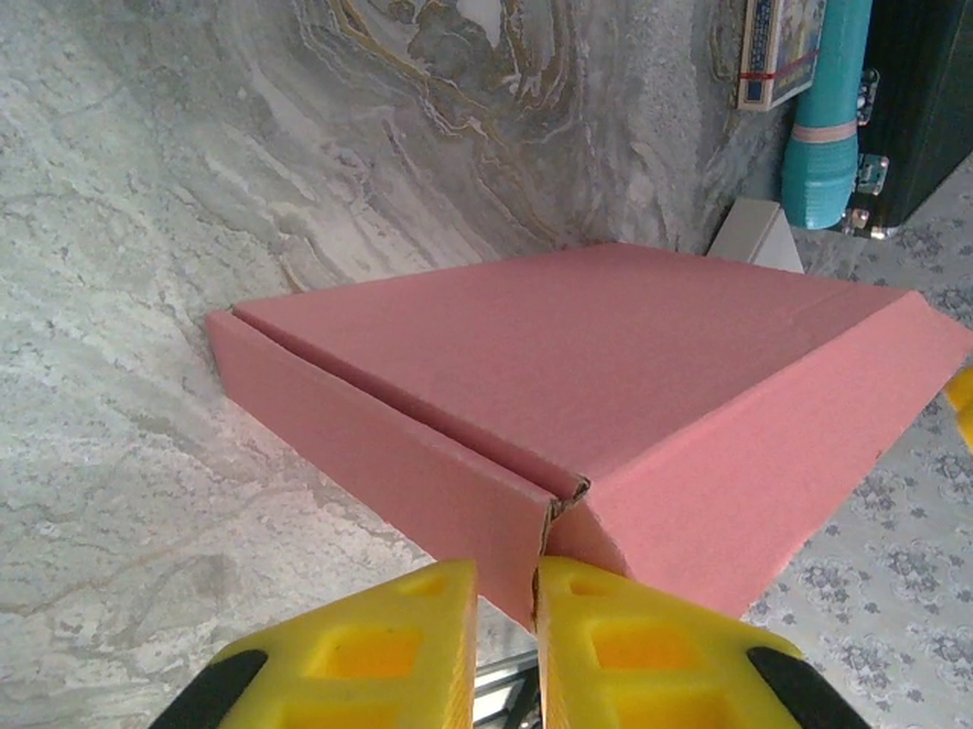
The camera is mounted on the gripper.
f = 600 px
**how far till the fingertips are even with the pink paper box near (654,416)
[centimeters] A rough figure will do.**
3 centimetres.

**For the pink paper box near (654,416), what's the left/right correction for the gripper?
(A) left 3 centimetres
(B) right 3 centimetres**
(B) right 3 centimetres

**lateral offset of the teal tube near (823,148) from the gripper fingers?
(A) left 20 centimetres
(B) right 20 centimetres**
(B) right 20 centimetres

**Homework: given the wrist camera view, must the robot's hand move up or down to point directly at the pink paper box near (654,416)?
(A) down
(B) up**
(B) up

**Looking through the wrist camera, do I go up or down to face the teal tube near (823,148) head-on?
(A) up
(B) down**
(A) up

**The teal tube near (823,148) — how far ahead of the fingertips along the approach axis?
(A) 33 centimetres
(B) 196 centimetres
(C) 60 centimetres
(D) 108 centimetres**
(A) 33 centimetres

